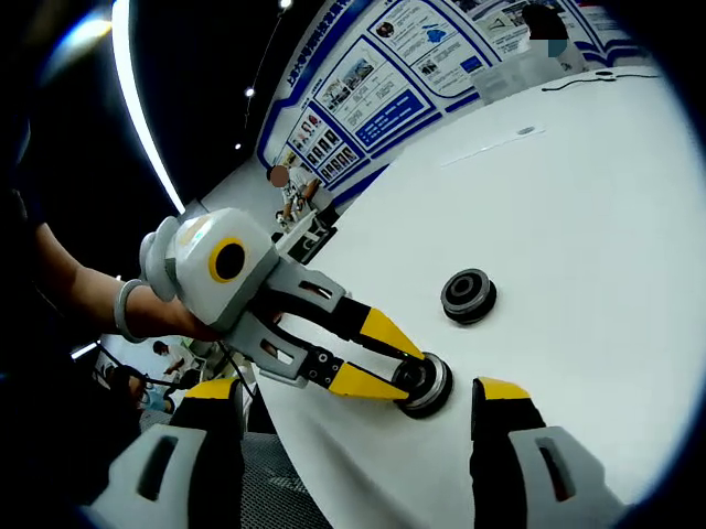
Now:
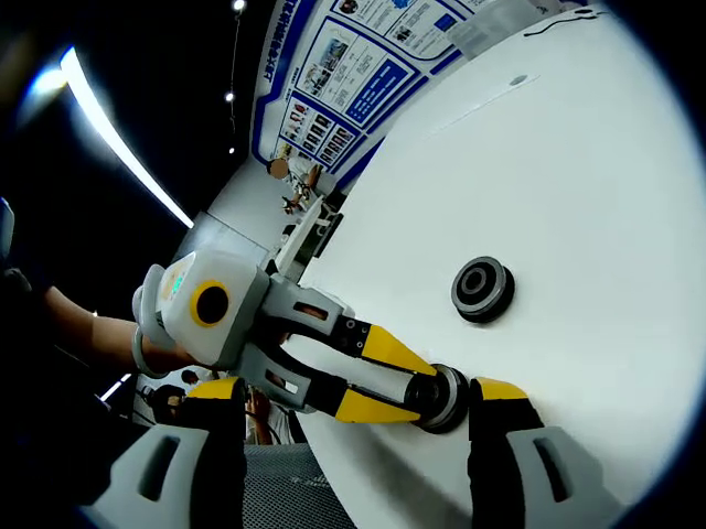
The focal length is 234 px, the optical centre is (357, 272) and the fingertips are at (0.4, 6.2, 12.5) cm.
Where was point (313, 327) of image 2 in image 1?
[316, 304]
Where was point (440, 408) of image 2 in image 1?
[424, 392]
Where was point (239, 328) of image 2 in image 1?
[244, 295]
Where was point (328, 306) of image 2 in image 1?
[332, 287]
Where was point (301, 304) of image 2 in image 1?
[306, 283]
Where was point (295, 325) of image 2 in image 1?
[296, 301]
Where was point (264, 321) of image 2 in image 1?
[266, 295]
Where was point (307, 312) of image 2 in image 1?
[311, 290]
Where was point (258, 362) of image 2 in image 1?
[255, 331]
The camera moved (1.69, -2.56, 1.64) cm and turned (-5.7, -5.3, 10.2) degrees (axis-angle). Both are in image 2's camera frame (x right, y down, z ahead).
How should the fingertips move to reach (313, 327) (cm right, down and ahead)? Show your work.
Match in image 1: (316, 304)
Lens distortion: small
Corrected for the turn = (316, 304) rotated by (5.7, 5.3, -10.2) degrees = (342, 285)
Shift in y = 285 - 327 = -42 px
Pixels from centre = 285 - 272 = 13 px
Depth = (focal length · move down - pixels from centre · move ahead) / shift = (234 · (-2.56) - 13 · 1.64) / (-42) = (-599.04 - 21.32) / (-42) = -620.36 / (-42) = 14.8 cm
Right of the camera = (x - centre x) · depth / focal length = (313 - 357) · 14.8 / 234 = -2.8 cm
Down from the camera = (y - centre y) · depth / focal length = (327 - 272) · 14.8 / 234 = 3.5 cm
From the fingertips = (right, down, depth) - fingertips = (-2.8, 3.5, 14.8) - (0.4, 6.2, 12.5) = (-3.2, -2.7, 2.3) cm
Would closing now pinch that exact spot? no
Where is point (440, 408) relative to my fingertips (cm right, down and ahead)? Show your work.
Match in image 1: (424, 392)
Lens distortion: too large to triangulate
Estimated depth ≈ 10.6 cm
Right of the camera ≈ 4.5 cm
Down from the camera ≈ 7.4 cm
From the fingertips = (right, down, depth) - fingertips = (4.5, 7.4, 10.6) - (0.4, 6.2, 12.5) = (4.1, 1.2, -1.9) cm
Would closing now pinch that exact spot? maybe
